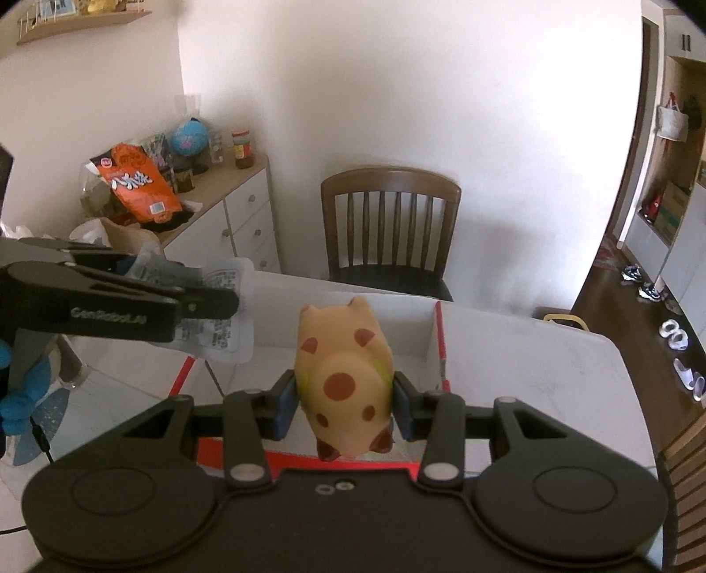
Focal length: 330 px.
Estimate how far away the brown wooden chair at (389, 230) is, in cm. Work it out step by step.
Real size ≈ 39.8 cm
Edge pixels: (323, 225), (452, 236)
Size in pixels = √((452 - 323)² + (236 - 225)²) = 129 px
Depth = focal length · real size / size in pixels = 330 · 39.8 / 129 = 101.8 cm
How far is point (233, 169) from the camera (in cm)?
95.7
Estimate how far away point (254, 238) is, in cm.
102.5
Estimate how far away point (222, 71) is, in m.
0.759
